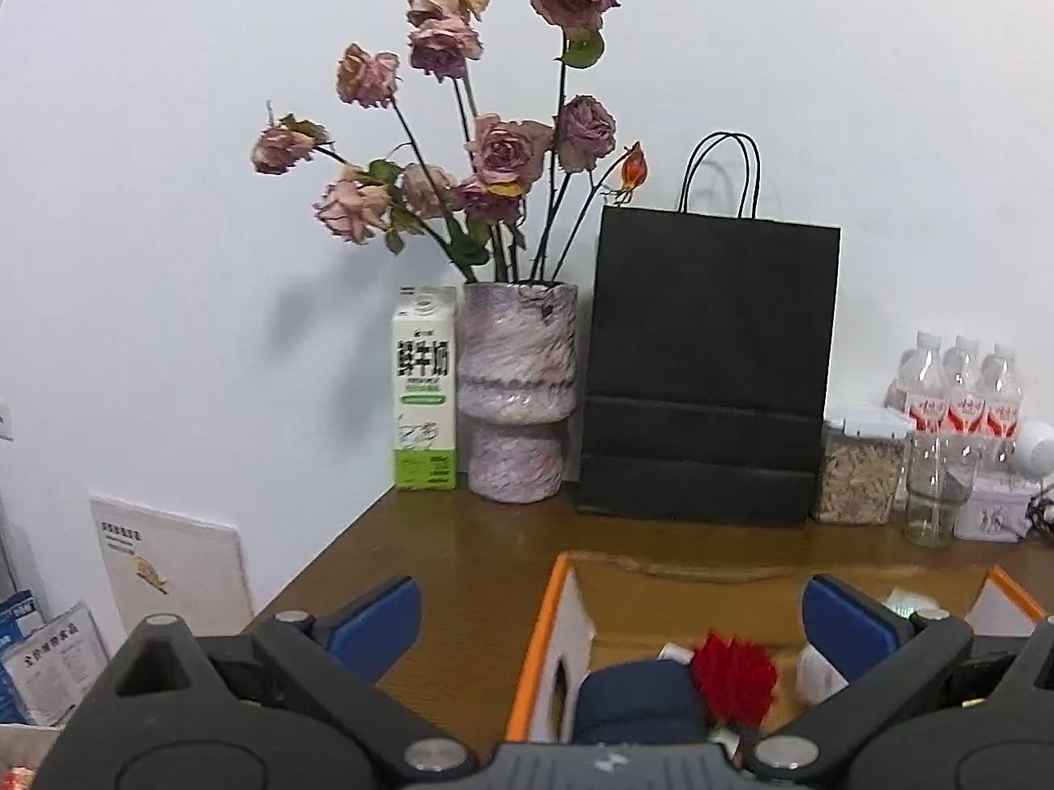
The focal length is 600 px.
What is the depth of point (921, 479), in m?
0.611
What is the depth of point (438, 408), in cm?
65.0
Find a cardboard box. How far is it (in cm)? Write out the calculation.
Pixel: (423, 348)
Edges: (424, 287), (424, 487)
Apparent span = 487 - 287 = 200 px
Real span: about 22.8 cm
Distance from the camera = focal length * real span / apparent span = 600 * 22.8 / 200 = 68.4 cm
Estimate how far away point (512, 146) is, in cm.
46.4
